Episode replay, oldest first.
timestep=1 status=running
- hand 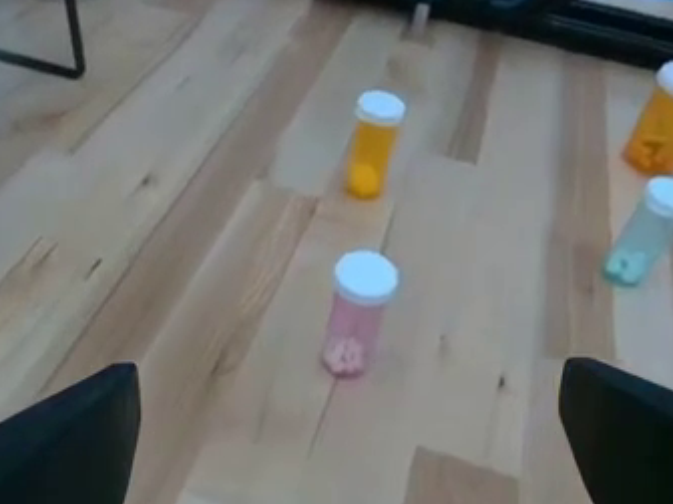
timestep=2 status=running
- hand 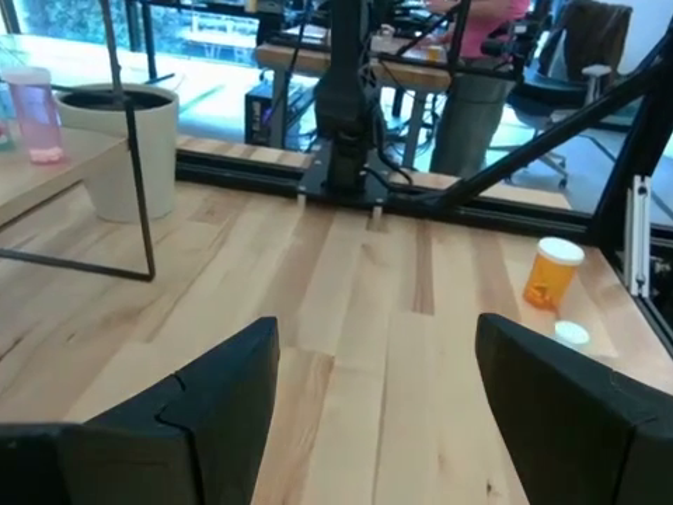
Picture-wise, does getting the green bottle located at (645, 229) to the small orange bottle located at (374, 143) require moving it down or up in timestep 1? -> up
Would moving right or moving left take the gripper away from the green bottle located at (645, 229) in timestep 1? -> left
